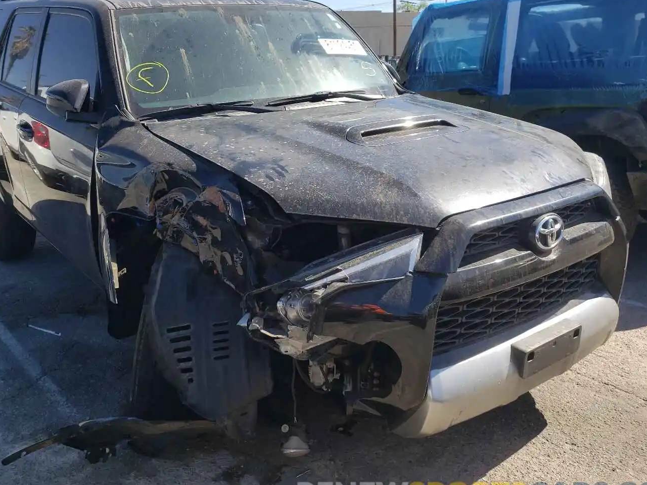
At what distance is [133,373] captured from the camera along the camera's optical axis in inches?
109

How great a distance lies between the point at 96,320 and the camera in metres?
4.50

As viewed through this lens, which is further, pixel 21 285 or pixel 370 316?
pixel 21 285

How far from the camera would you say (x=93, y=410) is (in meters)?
3.39

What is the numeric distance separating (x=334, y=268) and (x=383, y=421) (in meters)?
0.86

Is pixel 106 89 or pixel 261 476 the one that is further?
pixel 106 89

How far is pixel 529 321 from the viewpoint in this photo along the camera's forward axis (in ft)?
8.81

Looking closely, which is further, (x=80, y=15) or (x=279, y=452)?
(x=80, y=15)

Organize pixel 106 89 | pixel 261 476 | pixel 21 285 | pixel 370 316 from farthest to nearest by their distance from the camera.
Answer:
1. pixel 21 285
2. pixel 106 89
3. pixel 261 476
4. pixel 370 316

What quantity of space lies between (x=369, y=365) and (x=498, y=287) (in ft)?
1.78

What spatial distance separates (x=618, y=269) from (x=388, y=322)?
138 cm

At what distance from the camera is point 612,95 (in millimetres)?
4975

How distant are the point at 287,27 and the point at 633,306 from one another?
293cm

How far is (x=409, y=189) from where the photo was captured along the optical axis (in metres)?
2.43

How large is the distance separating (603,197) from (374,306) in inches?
51.0

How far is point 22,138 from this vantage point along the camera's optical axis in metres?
4.15

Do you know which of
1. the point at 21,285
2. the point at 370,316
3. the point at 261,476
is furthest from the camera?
the point at 21,285

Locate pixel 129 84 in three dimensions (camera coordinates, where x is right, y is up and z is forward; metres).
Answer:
(-0.98, 0.80, 3.31)

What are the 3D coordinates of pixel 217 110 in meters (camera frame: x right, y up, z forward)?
(-0.53, 0.66, 3.32)

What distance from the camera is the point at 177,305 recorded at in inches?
102

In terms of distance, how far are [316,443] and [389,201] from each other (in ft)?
4.11

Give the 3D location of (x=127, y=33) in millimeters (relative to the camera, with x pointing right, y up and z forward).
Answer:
(-1034, 1103, 3466)

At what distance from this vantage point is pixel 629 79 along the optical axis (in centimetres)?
490
